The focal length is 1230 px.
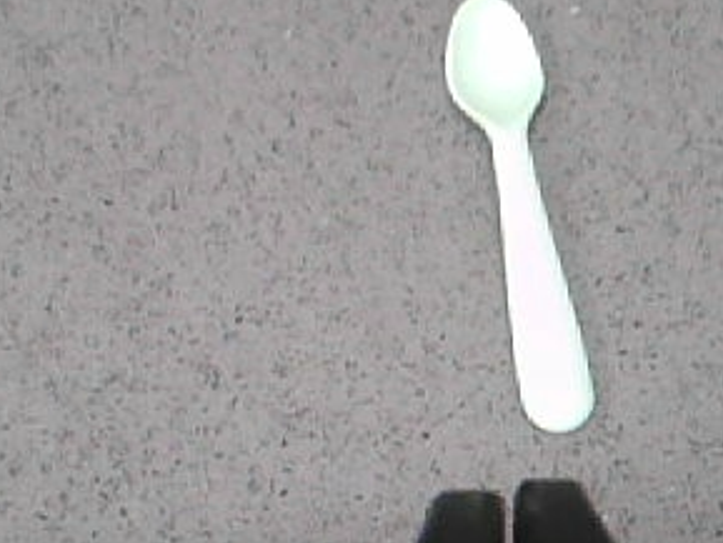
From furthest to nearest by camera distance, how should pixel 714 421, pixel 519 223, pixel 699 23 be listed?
pixel 699 23 > pixel 519 223 > pixel 714 421

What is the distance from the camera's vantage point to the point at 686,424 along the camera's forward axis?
1.184 feet

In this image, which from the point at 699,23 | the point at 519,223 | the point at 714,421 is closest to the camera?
the point at 714,421

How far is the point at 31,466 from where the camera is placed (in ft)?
1.21

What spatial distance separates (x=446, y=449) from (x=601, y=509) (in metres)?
0.05

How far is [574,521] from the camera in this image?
0.355 feet

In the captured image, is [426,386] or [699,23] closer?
[426,386]

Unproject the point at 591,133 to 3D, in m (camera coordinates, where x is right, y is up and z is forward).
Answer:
(0.077, 0.046, 0.411)

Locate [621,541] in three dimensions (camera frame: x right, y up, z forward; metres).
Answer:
(0.073, -0.077, 0.346)

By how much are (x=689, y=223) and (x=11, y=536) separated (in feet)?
0.73

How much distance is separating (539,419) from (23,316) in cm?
15.9

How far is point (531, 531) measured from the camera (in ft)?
0.35

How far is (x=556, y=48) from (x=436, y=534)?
0.35 m

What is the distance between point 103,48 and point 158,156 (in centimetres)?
5.0

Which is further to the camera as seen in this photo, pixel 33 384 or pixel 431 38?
pixel 431 38

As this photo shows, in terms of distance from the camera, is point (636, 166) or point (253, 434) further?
point (636, 166)

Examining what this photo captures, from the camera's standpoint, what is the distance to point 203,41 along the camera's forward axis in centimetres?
43.7

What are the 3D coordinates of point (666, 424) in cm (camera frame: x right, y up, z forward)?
(9.1, -4.6, 36.1)

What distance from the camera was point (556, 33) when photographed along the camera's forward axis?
0.43 m

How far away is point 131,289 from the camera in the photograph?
393 millimetres

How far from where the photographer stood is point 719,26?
1.411 feet

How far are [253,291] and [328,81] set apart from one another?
0.272 feet

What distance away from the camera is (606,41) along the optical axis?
0.43 meters
